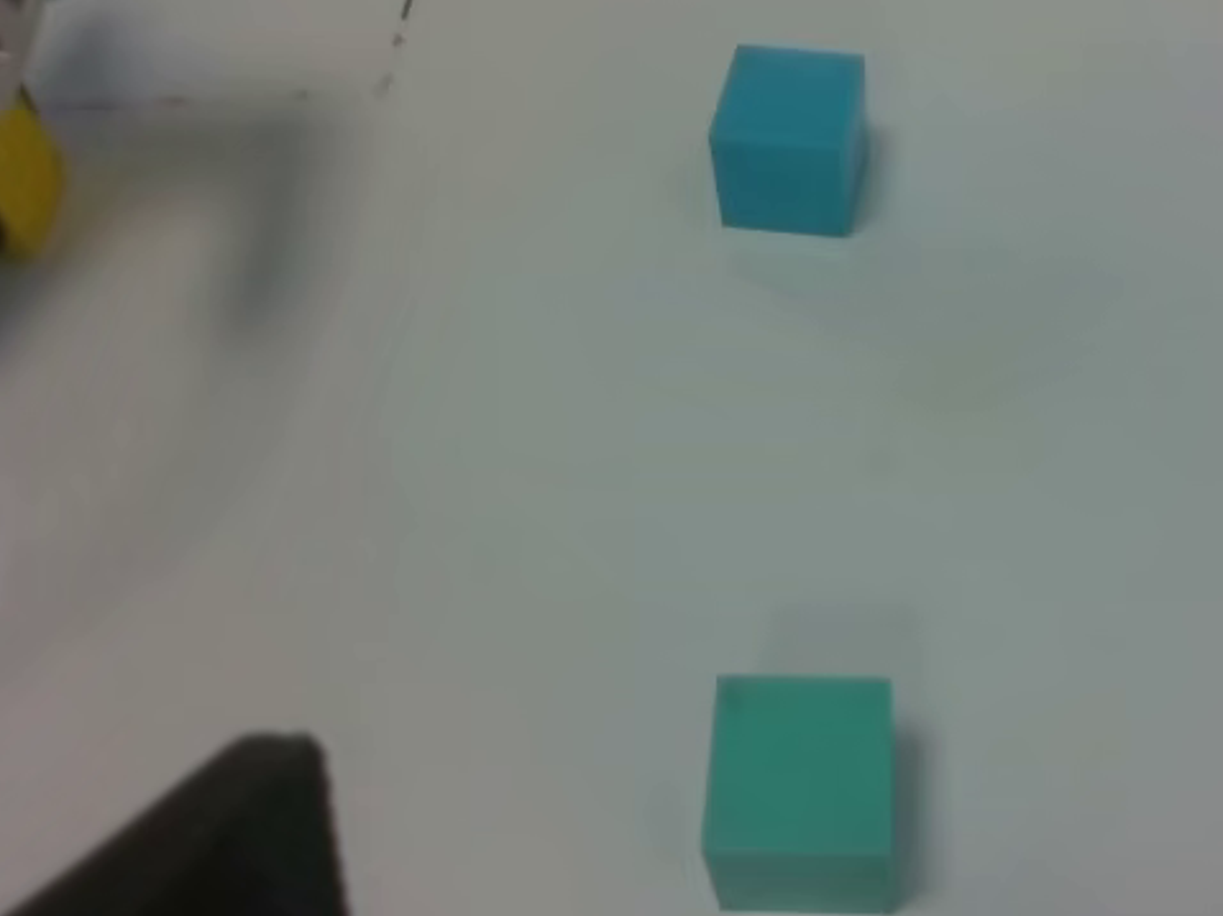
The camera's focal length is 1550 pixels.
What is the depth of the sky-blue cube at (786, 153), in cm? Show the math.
True size ≈ 5.1 cm
Opposite edges: (780, 231), (795, 53)
Size in pixels = √((795 - 780)² + (231 - 53)²) = 179 px
Distance = focal length · true size / size in pixels = 1550 · 5.1 / 179 = 44.2 cm
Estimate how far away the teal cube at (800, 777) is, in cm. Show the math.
True size ≈ 4.8 cm
Opposite edges: (800, 679), (800, 912)
Size in pixels = 912 - 679 = 233 px
Distance = focal length · true size / size in pixels = 1550 · 4.8 / 233 = 31.9 cm
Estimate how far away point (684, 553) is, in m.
0.388
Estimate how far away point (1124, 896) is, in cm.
33.5
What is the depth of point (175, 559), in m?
0.387
